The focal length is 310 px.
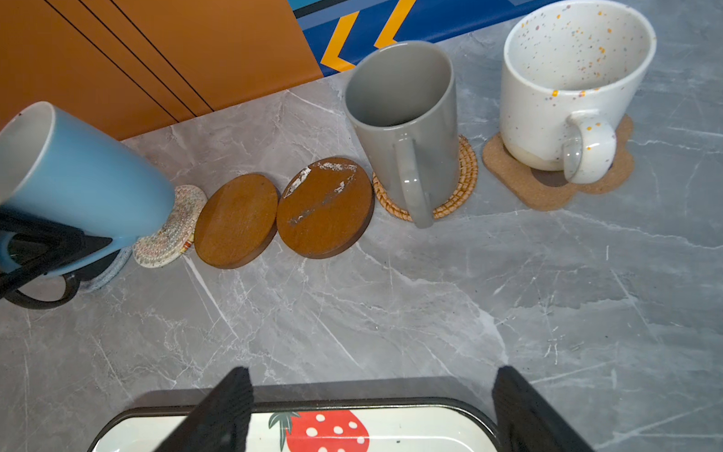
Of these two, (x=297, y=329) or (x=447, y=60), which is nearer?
(x=447, y=60)

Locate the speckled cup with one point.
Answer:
(574, 84)

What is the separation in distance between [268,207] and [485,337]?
0.250 m

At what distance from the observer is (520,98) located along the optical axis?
8.21 inches

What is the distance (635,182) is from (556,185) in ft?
0.198

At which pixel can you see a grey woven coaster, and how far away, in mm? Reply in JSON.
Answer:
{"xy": [112, 273], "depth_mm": 398}

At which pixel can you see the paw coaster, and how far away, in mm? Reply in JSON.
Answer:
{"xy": [555, 184], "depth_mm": 257}

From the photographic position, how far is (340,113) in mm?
392

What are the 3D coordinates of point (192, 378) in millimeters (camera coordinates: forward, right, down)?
(306, -158, 133)

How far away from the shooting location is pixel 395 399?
225mm

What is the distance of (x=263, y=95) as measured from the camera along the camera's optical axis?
49.5cm

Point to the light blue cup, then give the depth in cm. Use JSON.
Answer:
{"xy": [68, 175], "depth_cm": 23.3}

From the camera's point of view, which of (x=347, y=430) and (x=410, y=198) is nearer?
(x=410, y=198)

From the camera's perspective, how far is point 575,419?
20.0 centimetres

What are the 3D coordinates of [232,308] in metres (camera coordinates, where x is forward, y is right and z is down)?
(0.323, -0.130, 0.077)

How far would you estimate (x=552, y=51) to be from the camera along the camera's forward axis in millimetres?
240

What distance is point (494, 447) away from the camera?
196mm

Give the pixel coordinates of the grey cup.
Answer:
(405, 117)

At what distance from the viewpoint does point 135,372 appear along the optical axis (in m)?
0.330

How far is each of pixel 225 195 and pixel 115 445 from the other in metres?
0.238

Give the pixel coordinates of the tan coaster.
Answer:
[463, 178]

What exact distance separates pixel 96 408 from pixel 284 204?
10.24 inches
